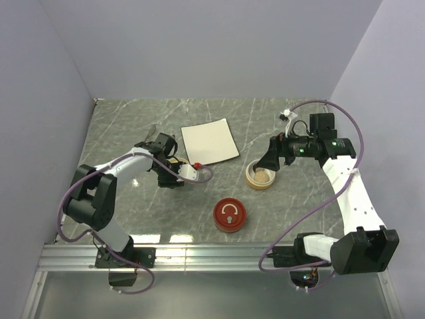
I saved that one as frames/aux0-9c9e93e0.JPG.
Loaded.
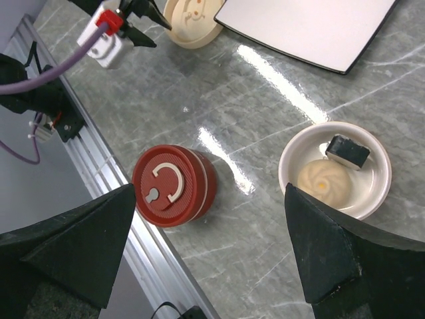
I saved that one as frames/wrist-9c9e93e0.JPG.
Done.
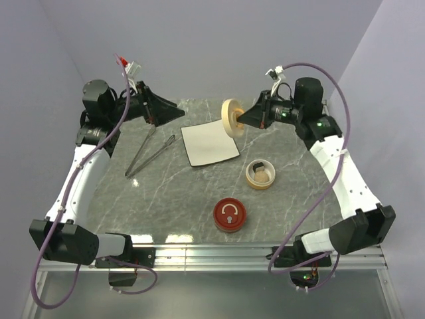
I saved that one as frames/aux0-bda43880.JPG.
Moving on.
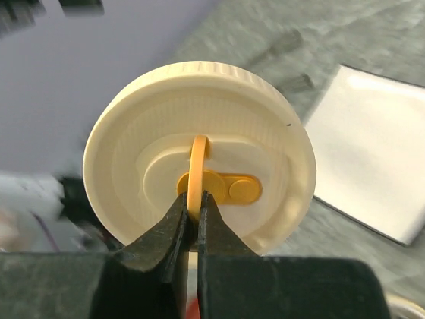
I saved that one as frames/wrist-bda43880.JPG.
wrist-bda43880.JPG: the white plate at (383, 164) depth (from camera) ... 16.4 in
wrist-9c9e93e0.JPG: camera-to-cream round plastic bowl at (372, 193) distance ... 10.9 in
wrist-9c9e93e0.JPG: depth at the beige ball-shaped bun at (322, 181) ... 11.3 in
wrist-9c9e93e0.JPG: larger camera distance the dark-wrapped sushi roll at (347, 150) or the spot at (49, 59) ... The spot at (49, 59)
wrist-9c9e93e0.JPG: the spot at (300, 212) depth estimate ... 4.7 in
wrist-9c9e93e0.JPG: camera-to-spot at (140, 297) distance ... 17.6 in
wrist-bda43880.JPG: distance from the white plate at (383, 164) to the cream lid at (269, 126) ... 14.0 in
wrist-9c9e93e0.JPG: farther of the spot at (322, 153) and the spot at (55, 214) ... The spot at (55, 214)
